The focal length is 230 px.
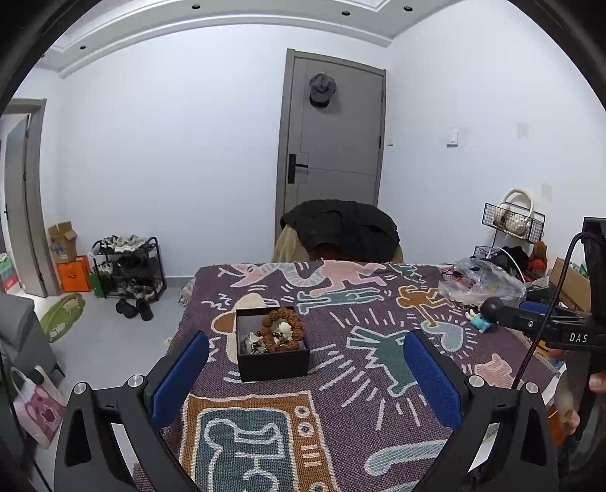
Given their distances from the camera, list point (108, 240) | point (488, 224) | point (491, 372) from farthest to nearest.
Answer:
point (108, 240), point (488, 224), point (491, 372)

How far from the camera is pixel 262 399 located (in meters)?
0.287

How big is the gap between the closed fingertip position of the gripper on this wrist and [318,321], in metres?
0.353

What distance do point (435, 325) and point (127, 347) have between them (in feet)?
5.528

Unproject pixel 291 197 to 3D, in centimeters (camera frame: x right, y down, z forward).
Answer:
(-11.1, -52.7, 181.5)

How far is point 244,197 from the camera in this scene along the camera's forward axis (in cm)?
174.6

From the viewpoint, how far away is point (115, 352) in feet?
3.500

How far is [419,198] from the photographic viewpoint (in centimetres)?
140.0

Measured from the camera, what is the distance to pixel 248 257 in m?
1.963

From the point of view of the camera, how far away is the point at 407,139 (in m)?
1.433

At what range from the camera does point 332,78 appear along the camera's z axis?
1.447m

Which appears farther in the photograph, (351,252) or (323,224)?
(351,252)

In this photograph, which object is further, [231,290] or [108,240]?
[108,240]

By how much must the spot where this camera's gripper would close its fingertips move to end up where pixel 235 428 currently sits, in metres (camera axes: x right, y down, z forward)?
(-0.089, 0.177, 0.103)

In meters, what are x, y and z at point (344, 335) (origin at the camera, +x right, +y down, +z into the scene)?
(0.076, 0.141, 0.437)

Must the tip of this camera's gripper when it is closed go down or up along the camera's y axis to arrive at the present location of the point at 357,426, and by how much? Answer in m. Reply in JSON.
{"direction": "down", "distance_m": 0.185}

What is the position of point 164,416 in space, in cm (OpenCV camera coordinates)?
(-5.2, 5.6, 6.0)

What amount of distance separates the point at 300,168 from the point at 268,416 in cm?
175.3

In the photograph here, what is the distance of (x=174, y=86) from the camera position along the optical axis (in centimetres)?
121.3

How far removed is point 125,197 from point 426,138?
7.699ft

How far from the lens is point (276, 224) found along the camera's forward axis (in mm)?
1887

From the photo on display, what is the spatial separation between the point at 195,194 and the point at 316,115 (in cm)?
114.0

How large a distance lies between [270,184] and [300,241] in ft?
3.574

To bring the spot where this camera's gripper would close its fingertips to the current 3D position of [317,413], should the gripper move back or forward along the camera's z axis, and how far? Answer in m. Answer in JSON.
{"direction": "forward", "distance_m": 0.140}

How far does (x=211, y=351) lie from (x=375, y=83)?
2.217 metres

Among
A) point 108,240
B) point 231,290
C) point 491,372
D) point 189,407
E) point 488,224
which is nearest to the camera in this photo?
point 189,407
